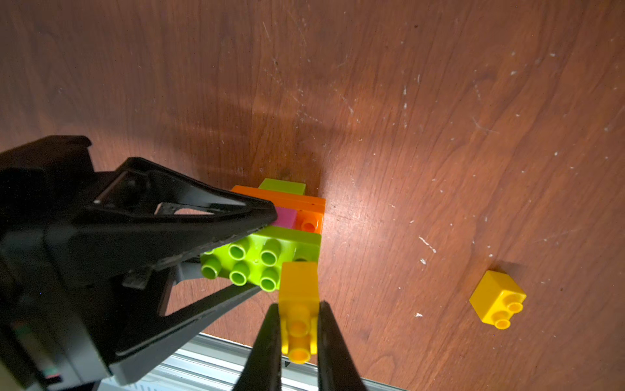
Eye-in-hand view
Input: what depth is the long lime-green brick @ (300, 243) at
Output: I'd say 11.7 cm.
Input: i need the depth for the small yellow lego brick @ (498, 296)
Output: It's 15.6 cm away.
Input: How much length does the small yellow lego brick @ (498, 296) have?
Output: My estimate is 3.6 cm.
